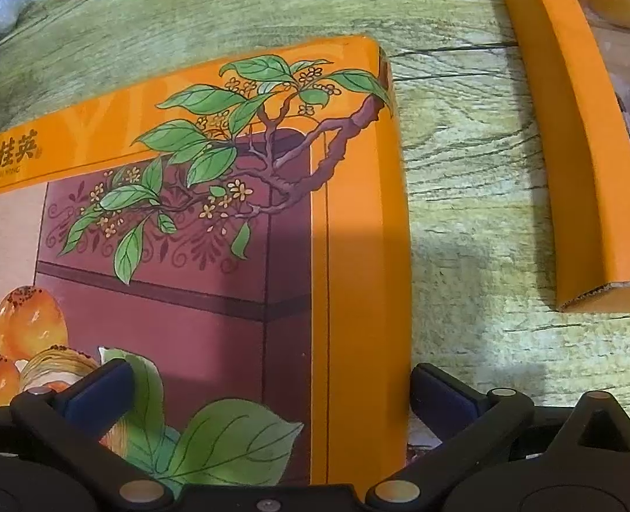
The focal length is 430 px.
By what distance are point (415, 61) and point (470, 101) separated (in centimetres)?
3.4

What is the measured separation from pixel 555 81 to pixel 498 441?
12.3cm

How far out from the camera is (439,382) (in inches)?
4.37

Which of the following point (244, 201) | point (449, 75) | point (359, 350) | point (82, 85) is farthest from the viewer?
point (82, 85)

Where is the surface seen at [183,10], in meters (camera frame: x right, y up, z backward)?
(-0.080, 0.158, -0.237)

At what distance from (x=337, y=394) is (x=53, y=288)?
119 mm

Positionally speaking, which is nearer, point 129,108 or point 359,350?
point 359,350

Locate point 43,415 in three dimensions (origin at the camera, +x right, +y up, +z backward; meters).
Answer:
(-0.054, -0.032, -0.071)

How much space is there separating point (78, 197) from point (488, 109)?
0.180 metres

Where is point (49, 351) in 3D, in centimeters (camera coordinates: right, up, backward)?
(-10.3, -3.8, -14.4)

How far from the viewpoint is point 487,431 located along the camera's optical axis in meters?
0.073

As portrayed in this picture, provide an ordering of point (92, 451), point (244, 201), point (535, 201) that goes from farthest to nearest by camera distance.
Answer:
point (535, 201), point (244, 201), point (92, 451)

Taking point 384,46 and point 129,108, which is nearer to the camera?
point 129,108

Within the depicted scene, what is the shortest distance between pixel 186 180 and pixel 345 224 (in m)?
0.060

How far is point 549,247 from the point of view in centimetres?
15.5

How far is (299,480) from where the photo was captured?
11.3 cm

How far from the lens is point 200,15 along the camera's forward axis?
231 millimetres

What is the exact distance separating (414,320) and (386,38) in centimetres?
13.7

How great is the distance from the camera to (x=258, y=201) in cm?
13.9

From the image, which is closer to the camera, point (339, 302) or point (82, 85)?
point (339, 302)

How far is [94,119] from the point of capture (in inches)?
6.64

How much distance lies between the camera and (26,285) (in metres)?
0.156

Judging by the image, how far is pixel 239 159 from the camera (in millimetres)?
145
